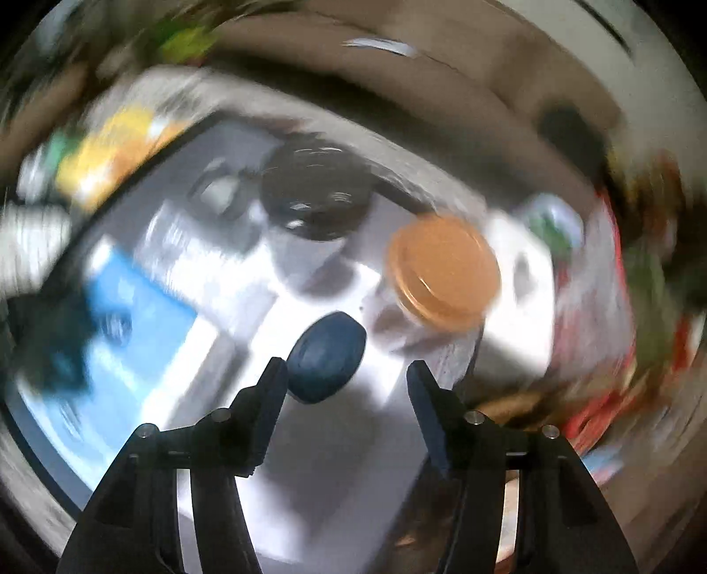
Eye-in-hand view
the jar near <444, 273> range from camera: 0.16 m.
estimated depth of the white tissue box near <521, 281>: 0.25 m.
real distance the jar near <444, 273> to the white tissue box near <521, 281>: 0.16 m.
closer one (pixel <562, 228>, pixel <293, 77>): Pixel <562, 228>.
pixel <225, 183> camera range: 0.22 m.
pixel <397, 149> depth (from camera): 0.43 m.
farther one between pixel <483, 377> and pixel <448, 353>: Pixel <483, 377>.
